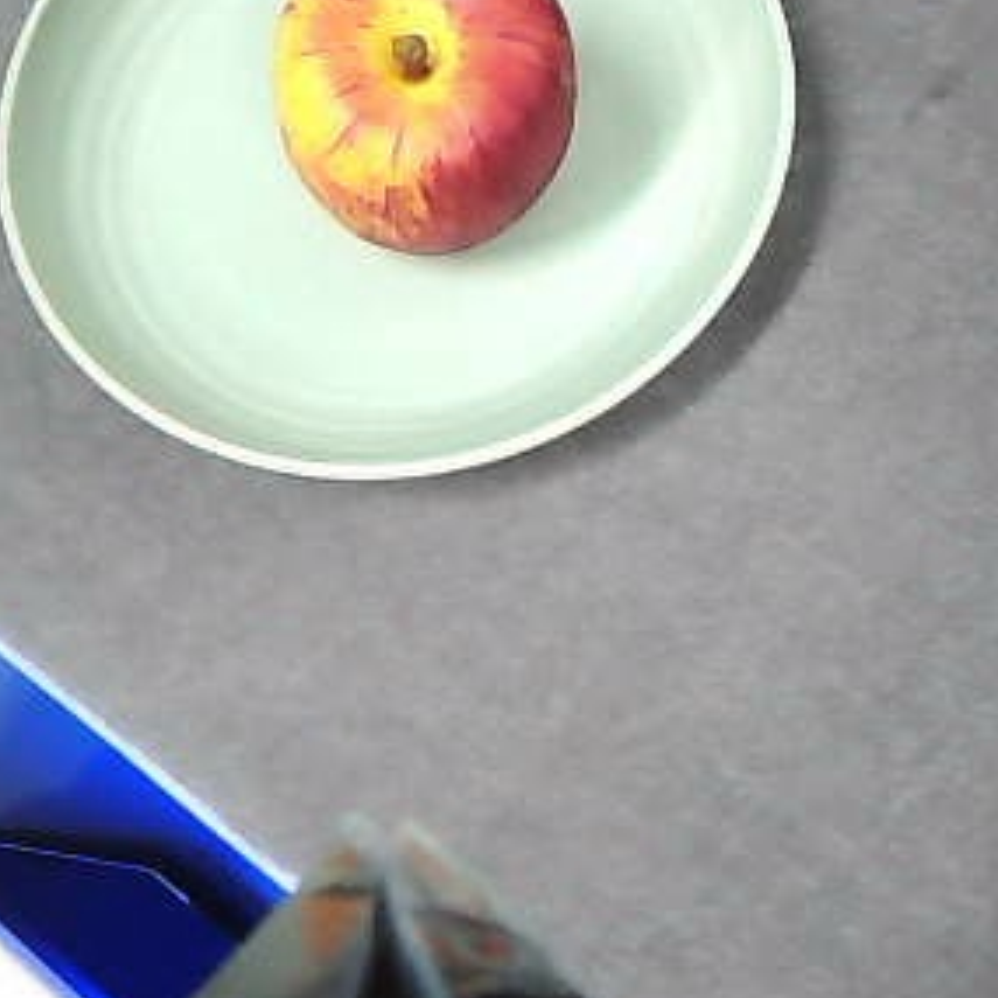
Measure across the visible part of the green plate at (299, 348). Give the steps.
Physical size ≈ 19.8 cm
Edge pixels: (1, 129), (789, 129)
Size in pixels = 789 − 1 = 788 px
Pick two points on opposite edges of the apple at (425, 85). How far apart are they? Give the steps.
Physical size ≈ 6.7 cm
Edge pixels: (274, 85), (572, 85)
Size in pixels = 572 − 274 = 298 px
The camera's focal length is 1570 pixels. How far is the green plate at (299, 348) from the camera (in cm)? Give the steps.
Depth = focal length × physical size / size in pixels = 1570 × 19.8 / 788 = 39.4 cm
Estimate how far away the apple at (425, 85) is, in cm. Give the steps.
Depth = focal length × physical size / size in pixels = 1570 × 6.7 / 298 = 35.3 cm
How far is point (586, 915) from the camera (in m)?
0.352
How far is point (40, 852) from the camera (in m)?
1.063
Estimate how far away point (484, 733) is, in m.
0.368
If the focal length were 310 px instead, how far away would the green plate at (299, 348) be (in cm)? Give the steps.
Depth = focal length × physical size / size in pixels = 310 × 19.8 / 788 = 7.8 cm
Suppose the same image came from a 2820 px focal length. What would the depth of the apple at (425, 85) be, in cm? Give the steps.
Depth = focal length × physical size / size in pixels = 2820 × 6.7 / 298 = 63.4 cm
